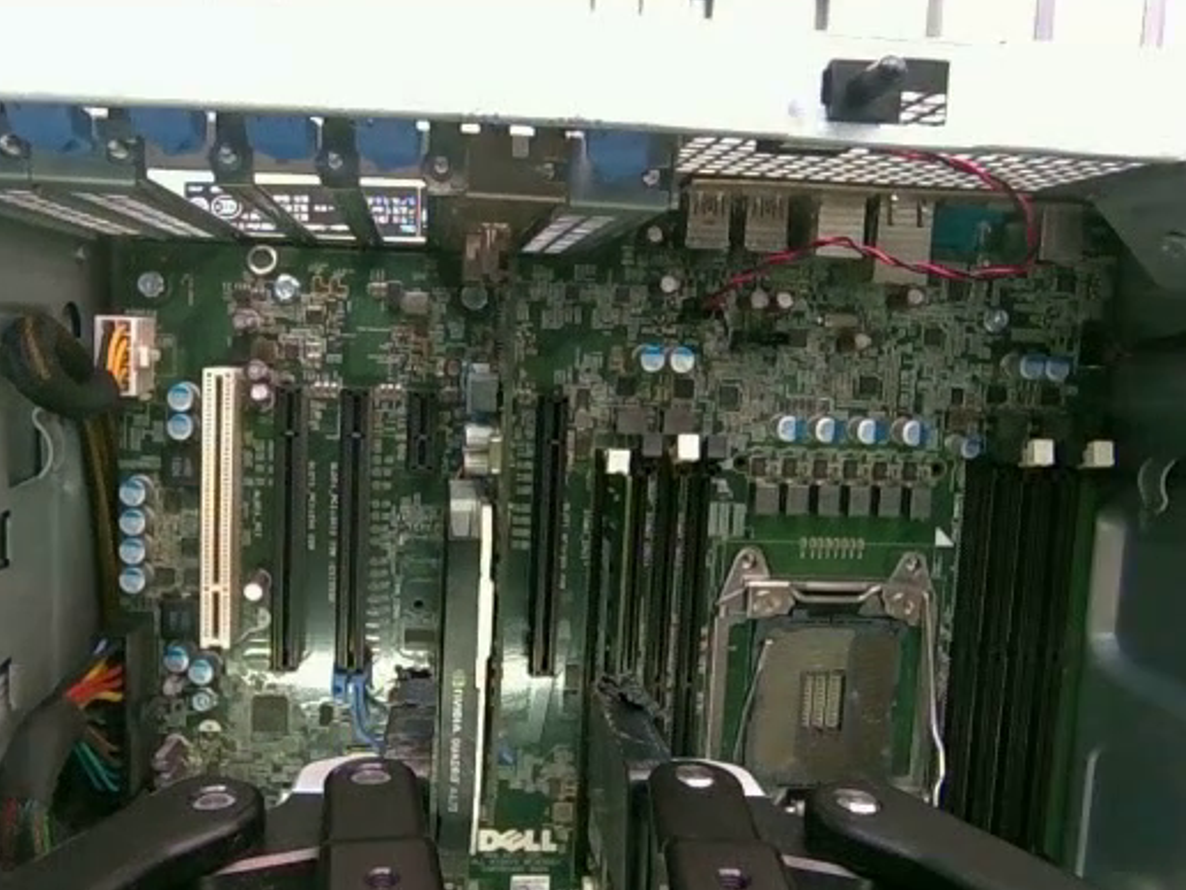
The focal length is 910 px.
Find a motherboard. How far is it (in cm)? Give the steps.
Position in the image: (345, 525)
Edge pixels: (124, 609), (962, 566)
Apparent size = √((962 - 124)² + (609 - 566)²) = 839 px
Real size ≈ 27.5 cm
Depth = focal length × real size / apparent size = 910 × 27.5 / 839 = 29.8 cm
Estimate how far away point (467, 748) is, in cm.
22.2
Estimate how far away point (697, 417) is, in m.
0.290
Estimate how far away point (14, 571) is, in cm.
23.3
